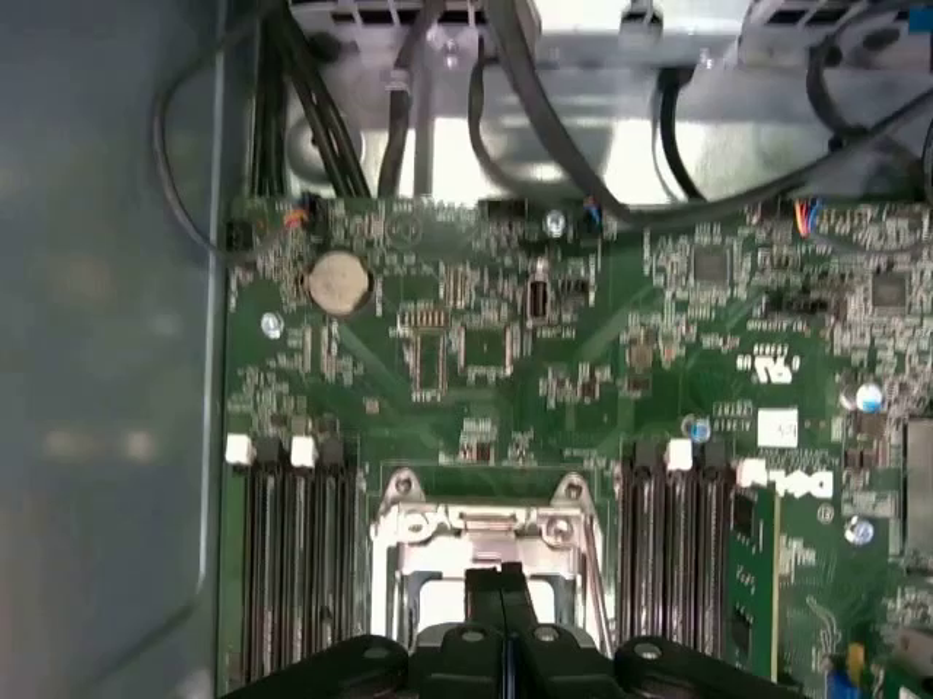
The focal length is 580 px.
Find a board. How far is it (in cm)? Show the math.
Pixel: (497, 348)
Edge pixels: (228, 443), (908, 449)
Size in pixels = sqrt((908 - 228)^2 + (449 - 443)^2) = 680 px
Physical size ≈ 21.7 cm
Distance = focal length * physical size / size in pixels = 580 * 21.7 / 680 = 18.5 cm
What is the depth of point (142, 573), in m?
0.156
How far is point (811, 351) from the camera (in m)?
0.188
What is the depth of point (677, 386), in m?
0.190
